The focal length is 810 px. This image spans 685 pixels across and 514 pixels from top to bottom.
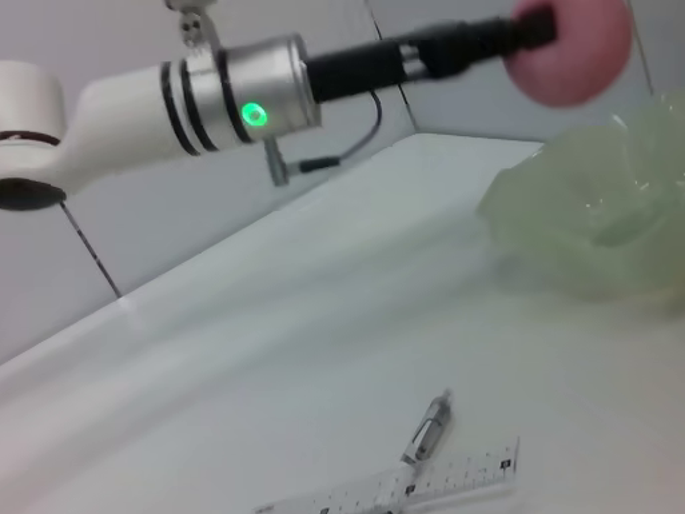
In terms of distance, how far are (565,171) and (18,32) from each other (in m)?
0.530

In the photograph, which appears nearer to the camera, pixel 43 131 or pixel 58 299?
pixel 43 131

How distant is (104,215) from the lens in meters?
0.863

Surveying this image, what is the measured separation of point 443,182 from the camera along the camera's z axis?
2.631 feet

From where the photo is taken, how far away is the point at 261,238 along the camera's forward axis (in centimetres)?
87.5

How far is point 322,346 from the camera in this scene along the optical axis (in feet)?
1.942

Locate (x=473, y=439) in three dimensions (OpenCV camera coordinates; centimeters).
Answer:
(6.9, 9.7, 42.4)

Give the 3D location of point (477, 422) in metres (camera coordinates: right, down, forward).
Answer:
(0.073, 0.090, 0.436)

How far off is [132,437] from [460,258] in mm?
276

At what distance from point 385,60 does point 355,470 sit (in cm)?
22.7

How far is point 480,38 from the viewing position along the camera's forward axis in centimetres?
44.3

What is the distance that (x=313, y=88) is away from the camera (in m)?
0.462

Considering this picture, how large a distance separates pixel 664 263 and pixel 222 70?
26.8 cm

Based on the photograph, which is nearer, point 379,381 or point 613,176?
point 379,381

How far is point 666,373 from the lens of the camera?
0.407 meters

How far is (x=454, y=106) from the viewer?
35.12 inches

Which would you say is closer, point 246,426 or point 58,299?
point 246,426
